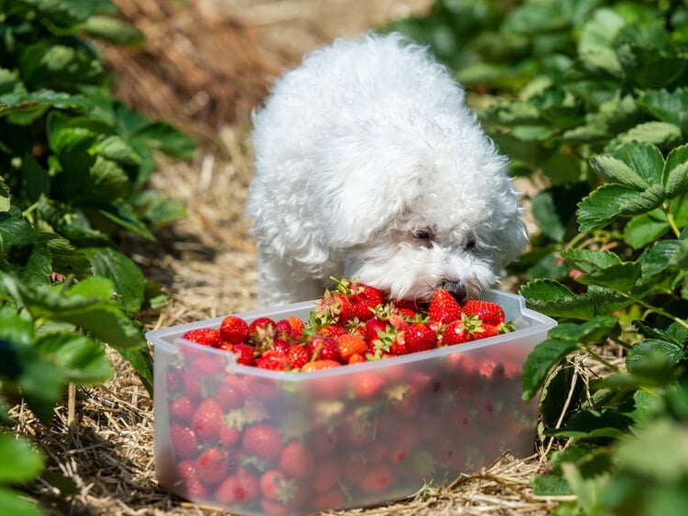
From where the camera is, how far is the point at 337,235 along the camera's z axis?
2702mm

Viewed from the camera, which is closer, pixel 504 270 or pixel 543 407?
pixel 543 407

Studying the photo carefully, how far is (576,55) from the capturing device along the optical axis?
15.6ft

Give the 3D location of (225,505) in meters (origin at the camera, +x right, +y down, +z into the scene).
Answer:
(-0.31, 0.65, 2.29)

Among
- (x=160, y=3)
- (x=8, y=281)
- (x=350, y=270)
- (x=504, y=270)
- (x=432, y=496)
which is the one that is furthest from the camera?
(x=160, y=3)

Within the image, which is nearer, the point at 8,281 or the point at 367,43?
the point at 8,281

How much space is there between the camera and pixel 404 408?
7.42 ft

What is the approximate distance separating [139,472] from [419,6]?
6054 millimetres

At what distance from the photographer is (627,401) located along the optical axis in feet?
7.92

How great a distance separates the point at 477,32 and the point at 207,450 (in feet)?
13.8

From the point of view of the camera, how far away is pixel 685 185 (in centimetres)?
265

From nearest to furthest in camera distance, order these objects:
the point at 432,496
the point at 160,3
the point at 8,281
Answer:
the point at 8,281
the point at 432,496
the point at 160,3

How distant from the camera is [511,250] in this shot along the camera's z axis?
298cm

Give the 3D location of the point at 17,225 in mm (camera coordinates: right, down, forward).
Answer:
(-981, -97, 2635)

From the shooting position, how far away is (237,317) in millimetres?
2623

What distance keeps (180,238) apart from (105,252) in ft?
4.39

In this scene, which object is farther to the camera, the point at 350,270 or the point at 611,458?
the point at 350,270

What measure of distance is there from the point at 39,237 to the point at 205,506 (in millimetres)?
1027

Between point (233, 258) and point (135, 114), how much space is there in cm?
90

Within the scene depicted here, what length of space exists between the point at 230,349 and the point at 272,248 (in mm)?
1021

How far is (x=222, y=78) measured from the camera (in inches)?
233

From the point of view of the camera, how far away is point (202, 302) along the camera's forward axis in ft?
12.6

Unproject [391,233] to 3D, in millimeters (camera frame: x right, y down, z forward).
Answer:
(147, -78, 2751)
